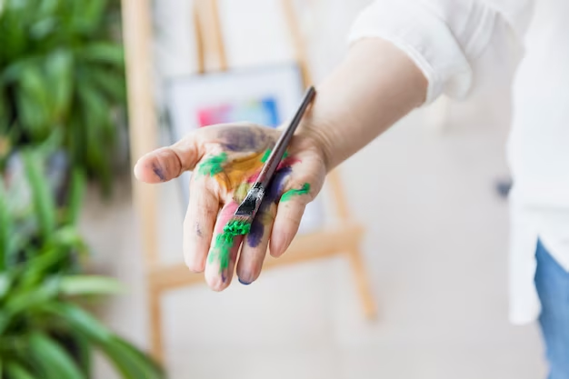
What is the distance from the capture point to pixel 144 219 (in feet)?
3.82

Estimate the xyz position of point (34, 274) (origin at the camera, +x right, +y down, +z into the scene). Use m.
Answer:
(-0.58, 0.20, 1.21)

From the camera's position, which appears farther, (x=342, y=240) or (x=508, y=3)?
(x=342, y=240)

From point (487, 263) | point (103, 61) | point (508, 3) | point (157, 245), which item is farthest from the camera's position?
point (103, 61)

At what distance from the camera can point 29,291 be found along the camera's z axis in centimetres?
118

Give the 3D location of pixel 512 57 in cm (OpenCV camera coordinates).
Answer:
(27, -15, 61)

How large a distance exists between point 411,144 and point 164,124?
83 centimetres

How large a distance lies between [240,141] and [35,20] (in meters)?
1.37

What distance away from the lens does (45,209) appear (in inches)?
50.8

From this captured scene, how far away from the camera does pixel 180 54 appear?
1395mm

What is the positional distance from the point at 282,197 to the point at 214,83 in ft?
2.56

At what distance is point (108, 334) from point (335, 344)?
560mm

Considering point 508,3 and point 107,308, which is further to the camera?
point 107,308

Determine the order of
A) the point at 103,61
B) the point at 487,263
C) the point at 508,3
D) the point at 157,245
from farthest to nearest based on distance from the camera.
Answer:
the point at 103,61 → the point at 487,263 → the point at 157,245 → the point at 508,3

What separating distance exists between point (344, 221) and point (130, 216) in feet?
2.40

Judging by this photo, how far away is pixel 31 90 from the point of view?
1527 millimetres

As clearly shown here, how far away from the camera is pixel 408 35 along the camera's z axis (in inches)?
21.8

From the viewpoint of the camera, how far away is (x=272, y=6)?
58.3 inches

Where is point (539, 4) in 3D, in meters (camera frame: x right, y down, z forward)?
(0.26, -0.19, 0.54)

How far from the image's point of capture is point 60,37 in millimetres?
1639

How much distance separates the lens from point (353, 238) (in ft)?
4.02

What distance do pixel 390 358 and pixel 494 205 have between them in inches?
22.4

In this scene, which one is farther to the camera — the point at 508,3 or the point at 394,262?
the point at 394,262
